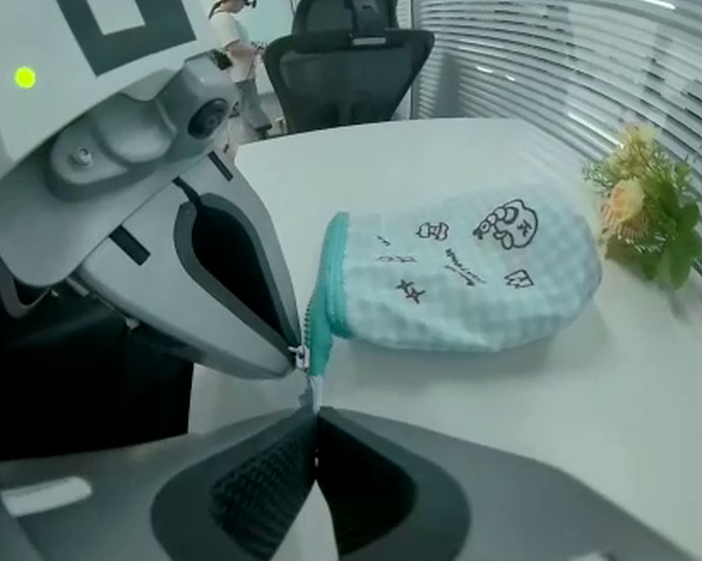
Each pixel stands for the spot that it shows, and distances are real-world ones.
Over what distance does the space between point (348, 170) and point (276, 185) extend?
0.10m

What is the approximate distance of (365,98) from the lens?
30.99 inches

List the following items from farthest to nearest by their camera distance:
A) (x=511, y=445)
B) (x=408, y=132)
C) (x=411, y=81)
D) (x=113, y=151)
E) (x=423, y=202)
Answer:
(x=411, y=81) → (x=408, y=132) → (x=423, y=202) → (x=511, y=445) → (x=113, y=151)

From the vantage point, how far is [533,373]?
0.16 meters

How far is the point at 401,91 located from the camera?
814 millimetres

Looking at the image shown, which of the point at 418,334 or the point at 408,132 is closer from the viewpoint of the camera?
the point at 418,334

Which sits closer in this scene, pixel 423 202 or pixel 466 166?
pixel 423 202

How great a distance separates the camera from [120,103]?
2.30 inches

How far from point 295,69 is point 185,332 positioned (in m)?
0.81

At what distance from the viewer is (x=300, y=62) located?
0.59 m

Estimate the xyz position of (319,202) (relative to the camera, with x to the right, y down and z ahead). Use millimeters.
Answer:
(-35, -90, 289)

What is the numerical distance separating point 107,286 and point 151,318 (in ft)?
0.07

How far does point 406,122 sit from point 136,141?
510mm

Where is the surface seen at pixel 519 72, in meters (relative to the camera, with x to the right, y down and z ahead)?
(0.418, -0.492, 0.476)

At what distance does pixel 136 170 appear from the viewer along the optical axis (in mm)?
75

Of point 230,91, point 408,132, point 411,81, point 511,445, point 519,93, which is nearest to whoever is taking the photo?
point 230,91

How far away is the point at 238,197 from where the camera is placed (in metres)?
0.12

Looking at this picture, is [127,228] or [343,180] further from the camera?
[343,180]

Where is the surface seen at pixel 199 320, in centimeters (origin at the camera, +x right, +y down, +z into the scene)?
(-6.4, 1.7, 9.8)

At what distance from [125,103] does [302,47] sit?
2.430ft

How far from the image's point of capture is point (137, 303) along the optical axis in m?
0.08

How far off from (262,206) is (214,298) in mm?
60

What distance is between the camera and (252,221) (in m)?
0.13
